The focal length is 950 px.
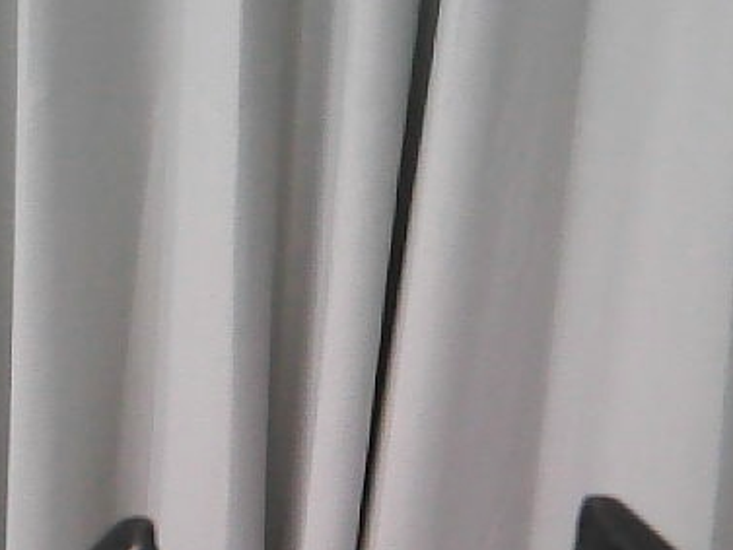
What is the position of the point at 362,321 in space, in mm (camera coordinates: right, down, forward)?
(-3, 31, 626)

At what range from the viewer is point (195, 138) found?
24.44 inches

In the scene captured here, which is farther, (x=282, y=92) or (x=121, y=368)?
(x=121, y=368)

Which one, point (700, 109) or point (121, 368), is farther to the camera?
point (121, 368)

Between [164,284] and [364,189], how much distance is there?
156 millimetres

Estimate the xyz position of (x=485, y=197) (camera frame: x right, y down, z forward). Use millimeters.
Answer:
(76, -50, 617)

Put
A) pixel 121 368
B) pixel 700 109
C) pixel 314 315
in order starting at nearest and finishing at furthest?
pixel 700 109 → pixel 314 315 → pixel 121 368

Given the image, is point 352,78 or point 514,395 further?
point 514,395

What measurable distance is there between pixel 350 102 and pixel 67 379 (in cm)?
27.1

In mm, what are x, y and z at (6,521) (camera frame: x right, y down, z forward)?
(-245, 168, 647)

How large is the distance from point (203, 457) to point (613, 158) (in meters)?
0.336

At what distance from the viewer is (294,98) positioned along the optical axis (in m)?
0.641

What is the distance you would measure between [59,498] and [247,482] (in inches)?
5.36

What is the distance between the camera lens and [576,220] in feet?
2.116

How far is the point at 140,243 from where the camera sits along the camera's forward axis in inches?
26.62

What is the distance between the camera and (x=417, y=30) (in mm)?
619

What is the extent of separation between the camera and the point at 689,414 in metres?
0.619

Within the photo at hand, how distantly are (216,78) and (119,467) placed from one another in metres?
0.287

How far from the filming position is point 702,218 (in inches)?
23.74

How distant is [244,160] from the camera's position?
2.005 ft

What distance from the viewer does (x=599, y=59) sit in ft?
2.060

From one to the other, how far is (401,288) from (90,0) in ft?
0.895

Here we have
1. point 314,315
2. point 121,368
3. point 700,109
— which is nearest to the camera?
point 700,109
